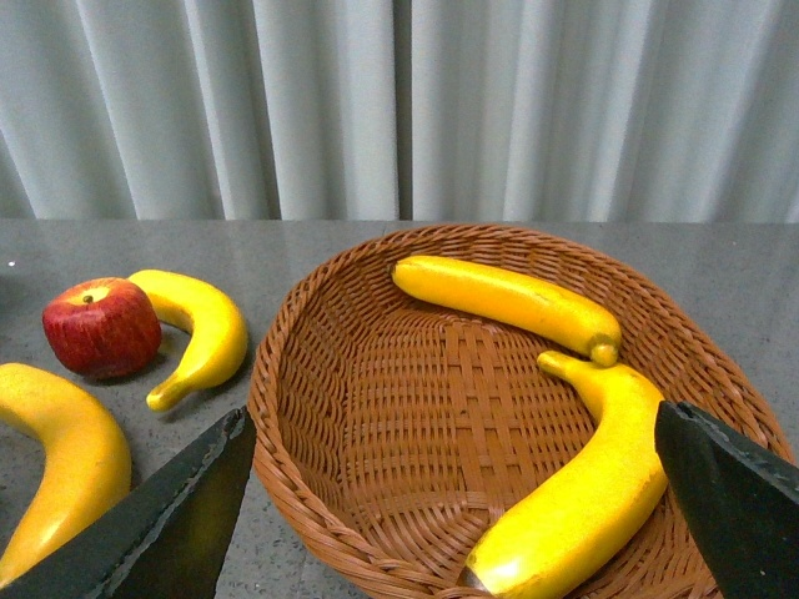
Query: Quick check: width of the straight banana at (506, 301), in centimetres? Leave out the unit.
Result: 4.0
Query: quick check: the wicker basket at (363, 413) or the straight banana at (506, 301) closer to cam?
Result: wicker basket
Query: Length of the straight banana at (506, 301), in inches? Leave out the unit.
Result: 6.9
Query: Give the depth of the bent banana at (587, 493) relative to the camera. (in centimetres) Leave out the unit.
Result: 21.2
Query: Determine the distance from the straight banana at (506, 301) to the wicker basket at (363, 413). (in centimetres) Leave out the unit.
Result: 13.9
